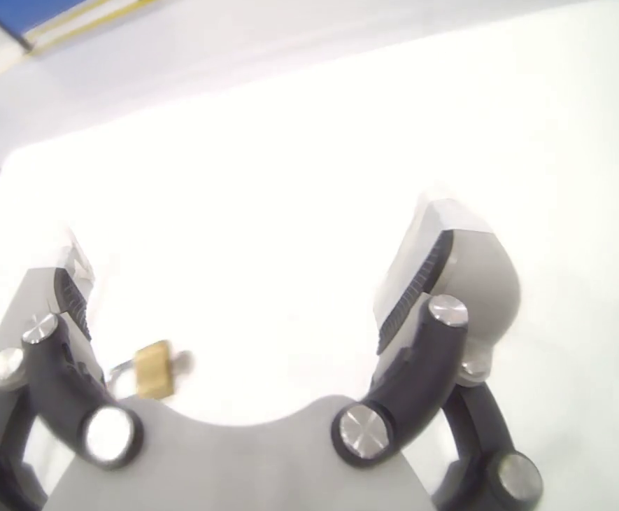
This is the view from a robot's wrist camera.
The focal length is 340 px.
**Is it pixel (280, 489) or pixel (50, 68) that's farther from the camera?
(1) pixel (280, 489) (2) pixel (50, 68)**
2

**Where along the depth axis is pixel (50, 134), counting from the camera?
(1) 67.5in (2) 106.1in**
1

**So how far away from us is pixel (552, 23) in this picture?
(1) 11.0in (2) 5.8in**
1

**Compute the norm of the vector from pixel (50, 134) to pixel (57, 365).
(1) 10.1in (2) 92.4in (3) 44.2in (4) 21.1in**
2

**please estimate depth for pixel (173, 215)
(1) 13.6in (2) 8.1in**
1

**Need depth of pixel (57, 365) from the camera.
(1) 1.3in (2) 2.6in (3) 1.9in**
2

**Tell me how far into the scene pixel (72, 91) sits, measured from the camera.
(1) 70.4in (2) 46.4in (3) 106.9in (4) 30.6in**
1

